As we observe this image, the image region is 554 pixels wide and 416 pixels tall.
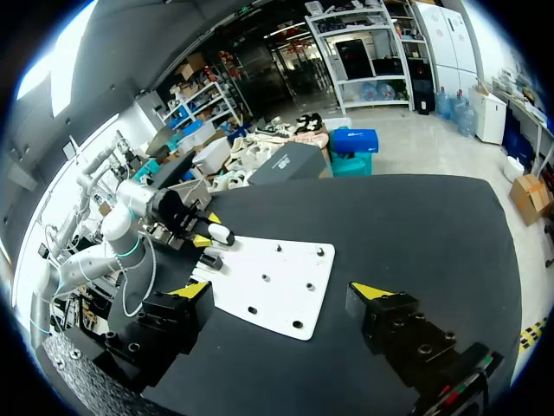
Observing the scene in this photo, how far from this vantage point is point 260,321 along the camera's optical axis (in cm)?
24.9

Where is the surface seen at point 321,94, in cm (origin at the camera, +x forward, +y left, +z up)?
(313.2, -85.4, 259.5)

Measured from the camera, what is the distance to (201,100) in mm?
3182

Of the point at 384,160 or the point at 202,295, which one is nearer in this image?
the point at 202,295

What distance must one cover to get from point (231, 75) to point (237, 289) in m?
3.762

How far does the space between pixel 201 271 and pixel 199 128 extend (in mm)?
2628

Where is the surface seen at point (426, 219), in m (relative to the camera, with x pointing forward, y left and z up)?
(0.246, -0.254, -0.003)

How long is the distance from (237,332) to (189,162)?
153.4cm

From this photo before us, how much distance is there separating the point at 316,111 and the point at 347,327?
362.5 cm

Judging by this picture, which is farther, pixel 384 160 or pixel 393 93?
pixel 393 93

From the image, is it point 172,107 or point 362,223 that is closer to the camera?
point 362,223

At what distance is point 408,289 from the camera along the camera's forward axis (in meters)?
0.197

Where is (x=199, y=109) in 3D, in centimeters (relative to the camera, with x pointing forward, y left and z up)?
(319.5, 177.3, 235.8)

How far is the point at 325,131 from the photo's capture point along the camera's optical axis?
1162 millimetres

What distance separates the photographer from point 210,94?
2.910 meters

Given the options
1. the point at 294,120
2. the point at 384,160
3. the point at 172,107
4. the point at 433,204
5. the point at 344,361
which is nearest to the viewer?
the point at 344,361

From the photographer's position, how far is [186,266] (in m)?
0.416

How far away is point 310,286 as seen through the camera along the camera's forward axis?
26.0cm

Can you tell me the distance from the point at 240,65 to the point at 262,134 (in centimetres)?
303.8

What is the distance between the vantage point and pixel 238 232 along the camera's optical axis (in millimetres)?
420

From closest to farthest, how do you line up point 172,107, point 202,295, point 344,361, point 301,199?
point 202,295 < point 344,361 < point 301,199 < point 172,107

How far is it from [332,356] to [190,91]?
4.337 meters

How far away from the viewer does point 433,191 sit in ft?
0.884
